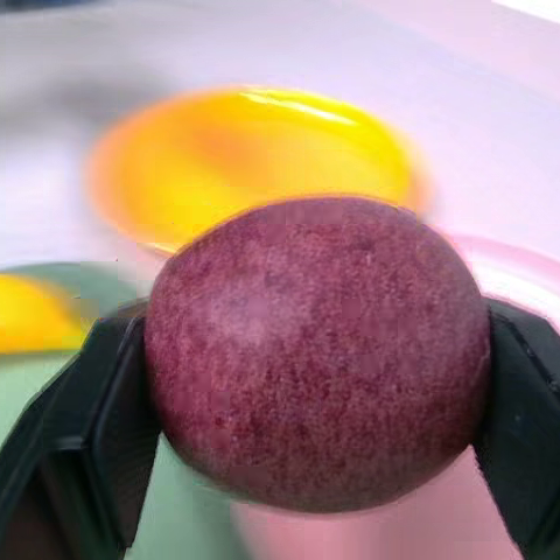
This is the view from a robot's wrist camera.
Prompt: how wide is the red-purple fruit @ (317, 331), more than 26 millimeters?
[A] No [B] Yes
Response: [B] Yes

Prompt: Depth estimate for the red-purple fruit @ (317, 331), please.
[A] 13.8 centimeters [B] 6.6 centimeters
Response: [B] 6.6 centimeters

